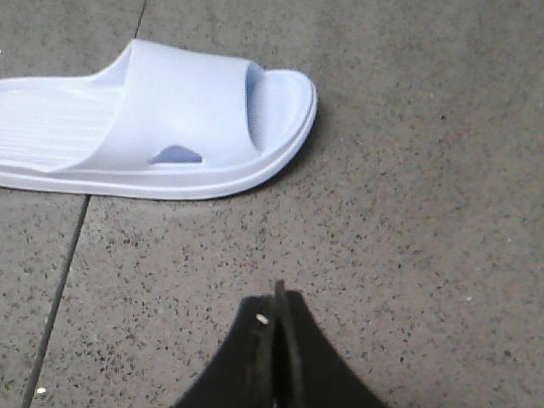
Estimate the real-world distance between the point at x=193, y=141 and the point at x=68, y=200. Measure in cm.
Answer:
9.1 cm
How far away from the viewer does the point at x=329, y=226 sit? Measure in cm.
Answer:
29.8 cm
Estimate depth: the point at x=68, y=200. Measure in cm.
Answer:
31.0 cm
